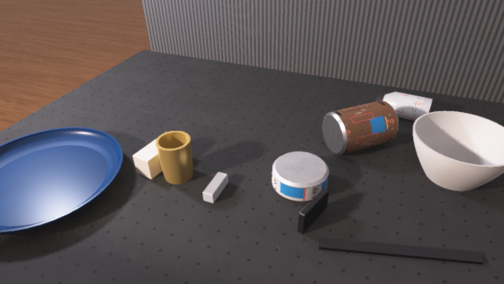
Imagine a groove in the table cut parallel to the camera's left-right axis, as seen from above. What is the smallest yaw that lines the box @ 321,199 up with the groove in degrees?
50

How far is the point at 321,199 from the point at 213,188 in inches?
6.2

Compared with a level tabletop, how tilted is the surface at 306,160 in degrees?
0

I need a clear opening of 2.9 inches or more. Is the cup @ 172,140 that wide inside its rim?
no

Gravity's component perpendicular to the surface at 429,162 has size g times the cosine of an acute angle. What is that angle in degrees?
68

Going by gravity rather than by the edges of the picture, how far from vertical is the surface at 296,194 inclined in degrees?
0

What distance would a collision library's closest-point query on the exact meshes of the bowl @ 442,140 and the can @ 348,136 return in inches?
1.3

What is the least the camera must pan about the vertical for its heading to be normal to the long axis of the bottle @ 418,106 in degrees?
28

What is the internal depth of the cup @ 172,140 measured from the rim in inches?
2.6

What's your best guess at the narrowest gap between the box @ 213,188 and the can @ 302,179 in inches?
2.7

